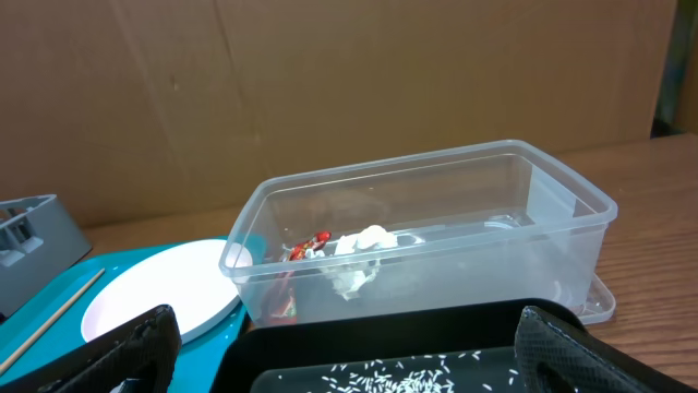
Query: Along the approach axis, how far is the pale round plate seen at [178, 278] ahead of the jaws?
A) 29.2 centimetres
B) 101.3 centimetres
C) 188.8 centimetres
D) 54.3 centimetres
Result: A)
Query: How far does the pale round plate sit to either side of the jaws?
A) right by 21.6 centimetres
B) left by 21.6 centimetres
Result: B)
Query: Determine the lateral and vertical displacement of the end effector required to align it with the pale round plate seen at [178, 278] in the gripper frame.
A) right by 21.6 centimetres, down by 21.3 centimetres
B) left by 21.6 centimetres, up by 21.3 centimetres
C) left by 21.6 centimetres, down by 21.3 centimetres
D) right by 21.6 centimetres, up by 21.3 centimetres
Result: C)
